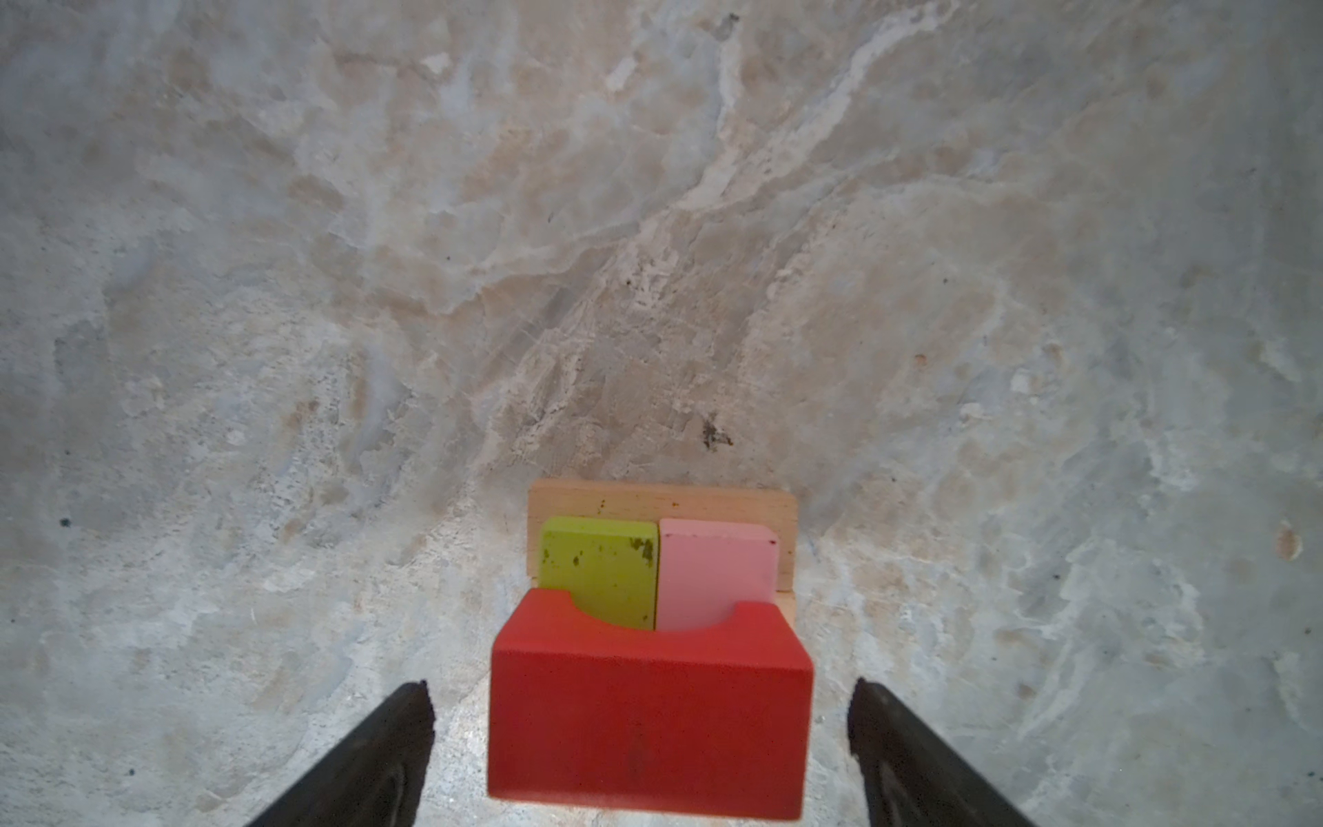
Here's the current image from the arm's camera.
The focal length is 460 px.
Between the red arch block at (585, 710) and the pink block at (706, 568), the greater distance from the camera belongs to the pink block.
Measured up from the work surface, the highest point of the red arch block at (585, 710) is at 6 cm.
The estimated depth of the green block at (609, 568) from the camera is 11 cm.
